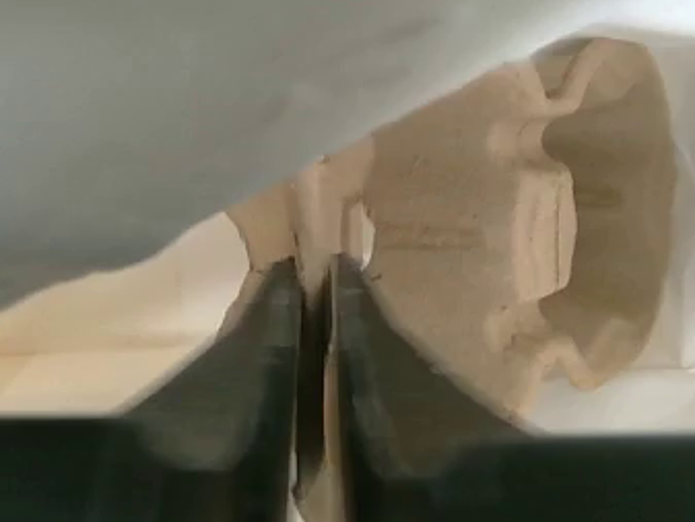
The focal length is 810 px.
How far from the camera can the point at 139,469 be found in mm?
35

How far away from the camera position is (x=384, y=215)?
7.33 inches

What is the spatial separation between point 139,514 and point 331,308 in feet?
0.27

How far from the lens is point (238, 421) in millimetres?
78

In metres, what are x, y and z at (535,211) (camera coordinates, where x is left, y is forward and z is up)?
(-0.046, 0.198, 0.012)

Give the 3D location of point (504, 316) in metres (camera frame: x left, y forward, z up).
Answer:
(-0.037, 0.195, -0.013)

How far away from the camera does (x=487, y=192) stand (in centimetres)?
19.1

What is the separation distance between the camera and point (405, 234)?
187 millimetres

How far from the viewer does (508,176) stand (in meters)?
0.19

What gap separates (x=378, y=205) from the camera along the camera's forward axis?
7.34 inches

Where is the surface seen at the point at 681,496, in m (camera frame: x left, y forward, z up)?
(-0.013, 0.034, -0.009)

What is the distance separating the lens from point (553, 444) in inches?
1.39

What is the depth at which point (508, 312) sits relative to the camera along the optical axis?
0.20 m
